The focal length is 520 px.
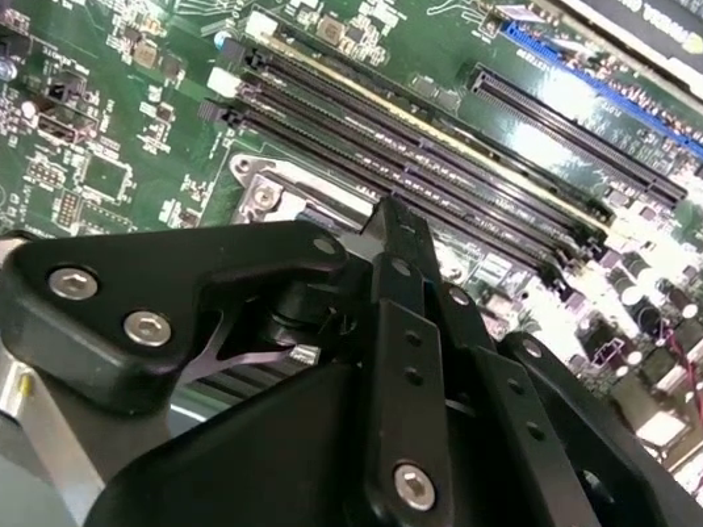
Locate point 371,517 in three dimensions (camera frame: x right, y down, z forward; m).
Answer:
(0.002, 0.030, 0.061)

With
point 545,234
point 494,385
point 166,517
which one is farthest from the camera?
point 545,234

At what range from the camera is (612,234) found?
7.11 inches

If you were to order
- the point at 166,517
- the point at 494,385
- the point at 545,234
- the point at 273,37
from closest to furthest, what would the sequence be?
the point at 166,517, the point at 494,385, the point at 273,37, the point at 545,234

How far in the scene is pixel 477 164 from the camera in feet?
0.630

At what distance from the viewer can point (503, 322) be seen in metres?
0.225

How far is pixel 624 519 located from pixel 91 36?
0.674 feet

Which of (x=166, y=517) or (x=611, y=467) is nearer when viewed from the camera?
(x=166, y=517)

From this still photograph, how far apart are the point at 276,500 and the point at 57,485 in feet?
0.110

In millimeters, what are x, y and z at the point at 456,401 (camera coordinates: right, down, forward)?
(20, 26, 99)

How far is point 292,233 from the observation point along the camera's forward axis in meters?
0.114

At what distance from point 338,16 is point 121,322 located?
13.8cm

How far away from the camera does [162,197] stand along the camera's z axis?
0.674 ft

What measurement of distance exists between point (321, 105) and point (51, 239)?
0.122m

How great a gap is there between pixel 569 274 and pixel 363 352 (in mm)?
137

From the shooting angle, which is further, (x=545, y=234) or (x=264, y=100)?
(x=545, y=234)

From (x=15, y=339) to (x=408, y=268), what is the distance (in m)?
0.079

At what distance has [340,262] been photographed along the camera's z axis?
114 mm

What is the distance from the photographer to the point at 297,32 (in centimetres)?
17.4

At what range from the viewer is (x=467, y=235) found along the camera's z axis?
206mm

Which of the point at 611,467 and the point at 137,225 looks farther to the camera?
the point at 137,225

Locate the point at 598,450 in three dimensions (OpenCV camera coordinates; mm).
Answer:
(48, 36, 100)

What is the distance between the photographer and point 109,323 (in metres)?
0.071
